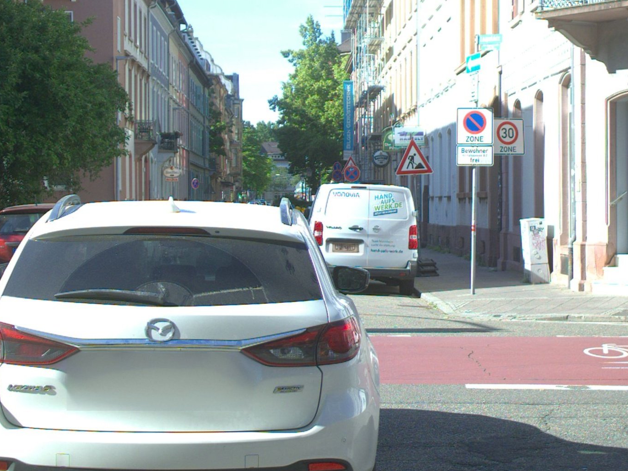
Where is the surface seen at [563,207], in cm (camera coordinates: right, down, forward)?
(443, -49, 2786)

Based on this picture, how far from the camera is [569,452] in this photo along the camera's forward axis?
30.4 feet

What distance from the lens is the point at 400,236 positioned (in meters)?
26.5

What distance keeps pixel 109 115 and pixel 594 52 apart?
16.1 m

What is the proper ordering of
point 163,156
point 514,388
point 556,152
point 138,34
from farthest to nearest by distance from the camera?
point 163,156 > point 138,34 > point 556,152 > point 514,388

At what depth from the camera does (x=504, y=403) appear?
36.9 feet

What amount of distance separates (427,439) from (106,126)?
28183 mm

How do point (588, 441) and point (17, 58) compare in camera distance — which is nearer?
point (588, 441)

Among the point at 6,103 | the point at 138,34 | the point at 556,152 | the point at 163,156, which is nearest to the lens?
the point at 556,152

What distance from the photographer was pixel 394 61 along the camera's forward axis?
74999 mm

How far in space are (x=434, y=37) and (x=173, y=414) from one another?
48.3 m

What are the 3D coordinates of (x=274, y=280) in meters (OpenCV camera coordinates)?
(-0.16, 0.18, 6.41)

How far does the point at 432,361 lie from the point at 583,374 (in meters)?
1.45

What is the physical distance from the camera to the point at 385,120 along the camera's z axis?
72839mm

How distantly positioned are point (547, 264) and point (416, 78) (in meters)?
35.4

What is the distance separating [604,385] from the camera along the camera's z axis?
12288mm

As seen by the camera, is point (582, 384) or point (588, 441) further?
point (582, 384)

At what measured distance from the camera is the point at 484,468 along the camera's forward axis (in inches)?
347

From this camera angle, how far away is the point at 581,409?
35.9ft

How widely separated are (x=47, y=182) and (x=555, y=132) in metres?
19.7

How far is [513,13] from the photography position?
109 ft

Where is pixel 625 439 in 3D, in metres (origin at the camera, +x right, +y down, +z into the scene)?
(1.93, 1.26, 9.73)

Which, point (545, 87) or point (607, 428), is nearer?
point (607, 428)
